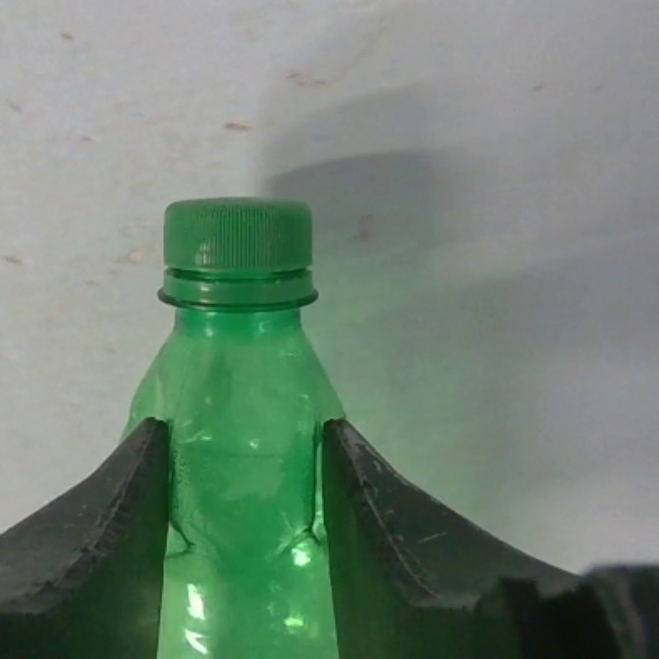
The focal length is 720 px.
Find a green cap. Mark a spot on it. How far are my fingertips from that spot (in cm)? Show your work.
Where the fingertips would meet: pixel (246, 433), depth ≈ 14.9 cm
Green cap: pixel (236, 237), depth ≈ 13.2 cm
Forward = object depth - fingertip depth = 13.2 - 14.9 = -1.7 cm
Right of the fingertips ≈ -0.2 cm
Down from the fingertips ≈ -3.8 cm
Distance = sqrt(forward^2 + right^2 + down^2) = sqrt((-1.7)^2 + (-0.2)^2 + (-3.8)^2) = 4.2 cm
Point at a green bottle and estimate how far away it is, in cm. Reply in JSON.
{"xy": [236, 386], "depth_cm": 13.6}
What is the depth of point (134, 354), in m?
0.181
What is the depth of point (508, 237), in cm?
16.7
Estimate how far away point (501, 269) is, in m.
0.170
